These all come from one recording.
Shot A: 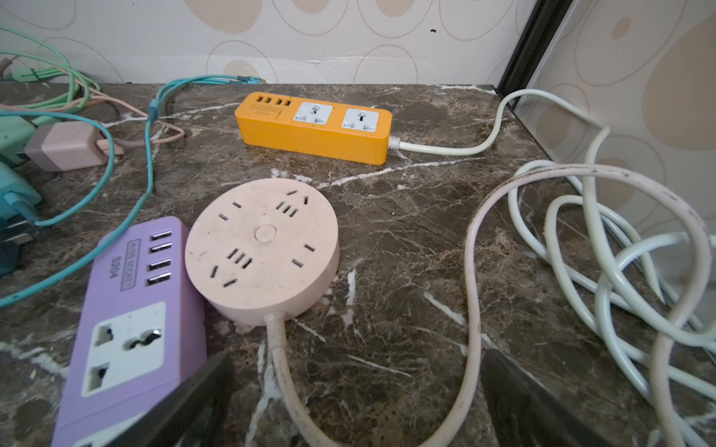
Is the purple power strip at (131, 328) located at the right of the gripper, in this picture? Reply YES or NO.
NO

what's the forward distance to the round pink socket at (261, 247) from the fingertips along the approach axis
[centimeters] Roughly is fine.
approximately 8 centimeters

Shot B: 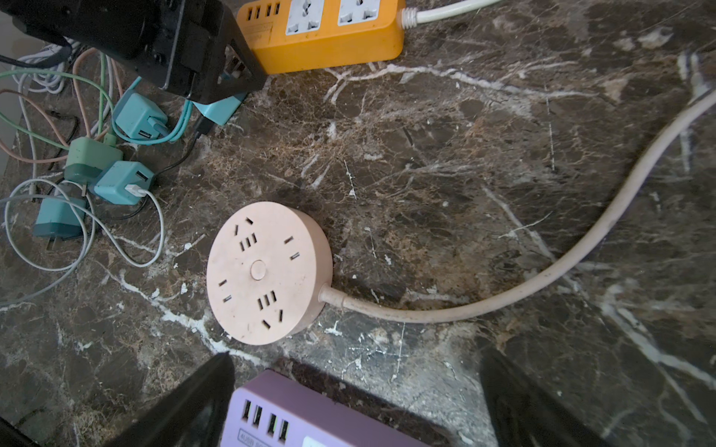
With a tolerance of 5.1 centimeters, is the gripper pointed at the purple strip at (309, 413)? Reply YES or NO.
NO

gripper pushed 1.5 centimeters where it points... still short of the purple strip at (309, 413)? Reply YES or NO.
YES

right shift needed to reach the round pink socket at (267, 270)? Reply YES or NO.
NO

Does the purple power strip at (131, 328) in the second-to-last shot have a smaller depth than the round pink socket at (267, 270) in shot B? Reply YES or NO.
YES

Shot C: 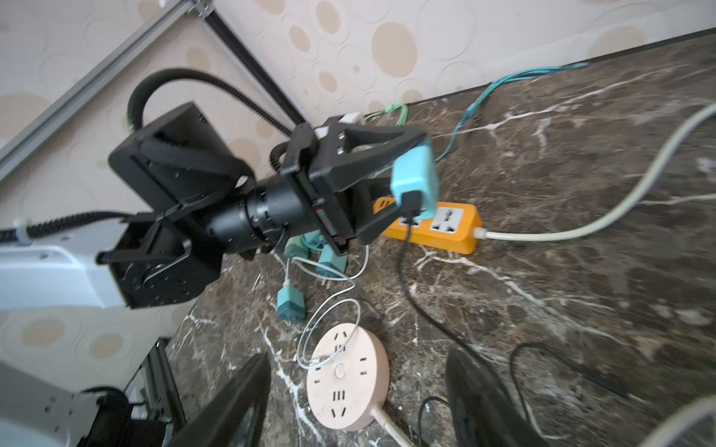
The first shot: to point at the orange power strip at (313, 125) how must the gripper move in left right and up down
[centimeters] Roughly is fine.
left: 4 centimeters, up: 5 centimeters

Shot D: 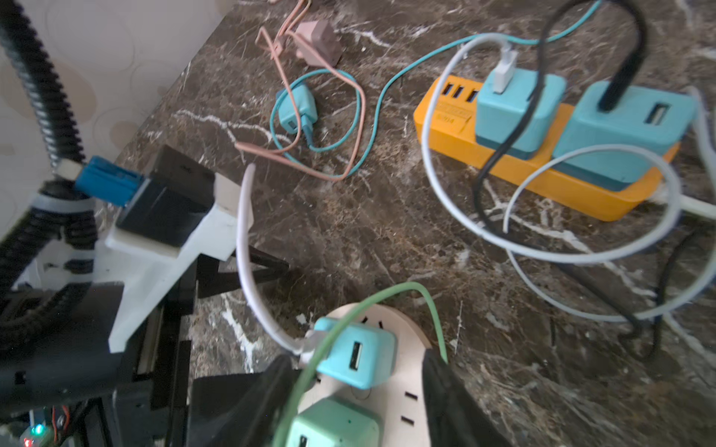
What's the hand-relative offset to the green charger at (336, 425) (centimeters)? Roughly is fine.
left: 1 centimeter, down: 6 centimeters, forward: 1 centimeter

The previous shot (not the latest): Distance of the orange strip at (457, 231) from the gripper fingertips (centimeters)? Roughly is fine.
approximately 23 centimeters

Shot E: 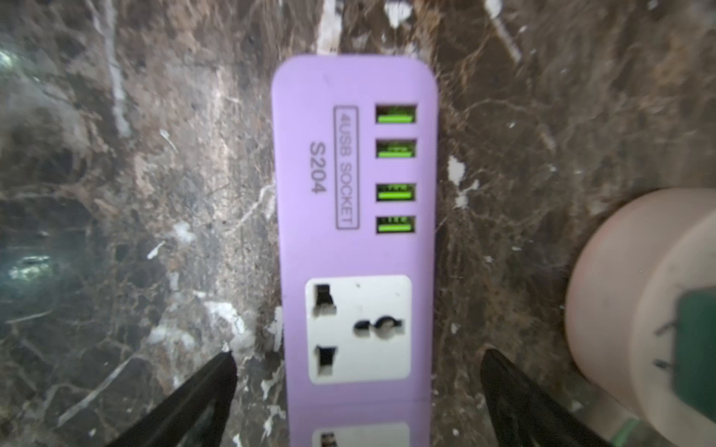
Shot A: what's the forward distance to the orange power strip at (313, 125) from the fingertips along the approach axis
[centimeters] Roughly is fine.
approximately 20 centimeters

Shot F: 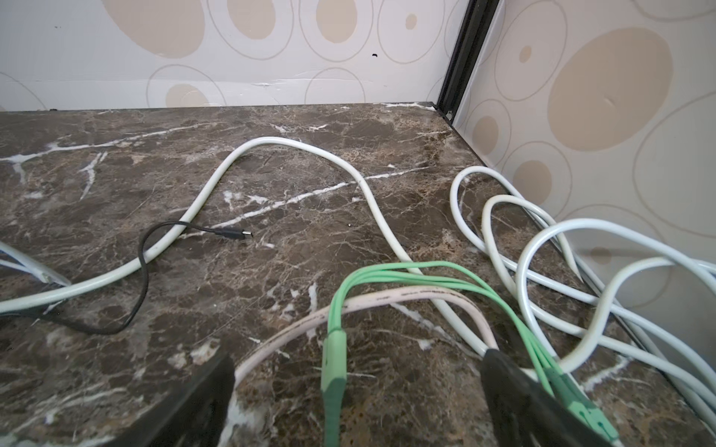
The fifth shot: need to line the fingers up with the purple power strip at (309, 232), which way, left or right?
left

